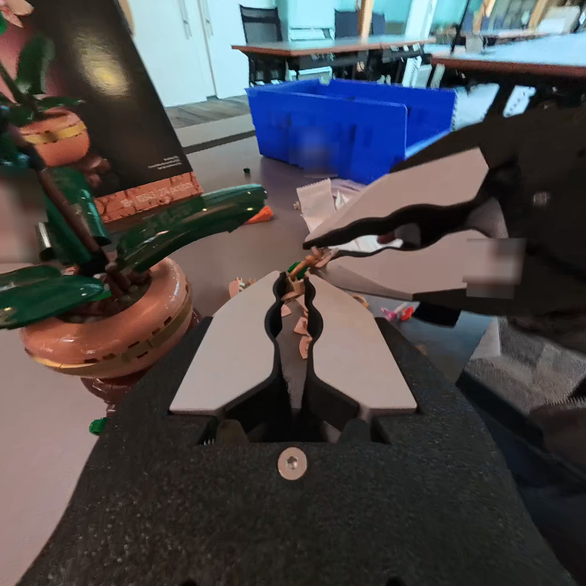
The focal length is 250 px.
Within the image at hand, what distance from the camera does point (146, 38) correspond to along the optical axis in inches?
132.72

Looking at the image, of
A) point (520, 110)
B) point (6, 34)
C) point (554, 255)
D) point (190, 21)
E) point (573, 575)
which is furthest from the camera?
point (190, 21)

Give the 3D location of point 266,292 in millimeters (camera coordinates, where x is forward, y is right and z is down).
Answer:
(109, -12, 0)

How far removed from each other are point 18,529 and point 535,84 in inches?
74.30

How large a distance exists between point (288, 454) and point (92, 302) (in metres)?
0.13

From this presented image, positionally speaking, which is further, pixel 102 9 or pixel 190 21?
pixel 190 21

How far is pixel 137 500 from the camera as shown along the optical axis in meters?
0.04

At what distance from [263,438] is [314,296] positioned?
10.1 cm

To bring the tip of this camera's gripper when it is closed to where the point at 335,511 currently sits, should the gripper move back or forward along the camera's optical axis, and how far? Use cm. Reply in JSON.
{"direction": "back", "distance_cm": 10.1}

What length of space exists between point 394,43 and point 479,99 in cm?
236.5

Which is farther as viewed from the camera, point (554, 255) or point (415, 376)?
point (554, 255)

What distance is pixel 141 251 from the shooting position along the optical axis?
119 millimetres

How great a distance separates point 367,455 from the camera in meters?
0.05

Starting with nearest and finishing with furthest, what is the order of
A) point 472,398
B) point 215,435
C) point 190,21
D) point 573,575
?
point 215,435, point 573,575, point 472,398, point 190,21

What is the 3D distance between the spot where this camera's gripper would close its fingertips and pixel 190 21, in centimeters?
545.1

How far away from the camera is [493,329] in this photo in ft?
2.34

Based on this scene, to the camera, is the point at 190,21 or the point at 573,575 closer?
the point at 573,575

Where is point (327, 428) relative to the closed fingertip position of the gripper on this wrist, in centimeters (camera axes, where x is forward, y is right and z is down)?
(0.9, 2.1, 9.4)

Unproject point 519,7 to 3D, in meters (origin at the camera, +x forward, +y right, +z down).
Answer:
(4.304, 3.957, -4.999)

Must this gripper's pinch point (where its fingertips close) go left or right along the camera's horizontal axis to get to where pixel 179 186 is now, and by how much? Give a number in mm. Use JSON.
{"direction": "left", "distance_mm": 132}

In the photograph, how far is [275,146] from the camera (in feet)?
1.47

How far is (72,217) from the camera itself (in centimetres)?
11.2

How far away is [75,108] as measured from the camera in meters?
0.23

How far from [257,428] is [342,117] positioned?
38.8 cm

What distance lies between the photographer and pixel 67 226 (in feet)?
0.36

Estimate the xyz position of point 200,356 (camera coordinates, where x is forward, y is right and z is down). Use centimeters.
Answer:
(7.9, -3.0, 2.0)

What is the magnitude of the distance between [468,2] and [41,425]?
2.16 m
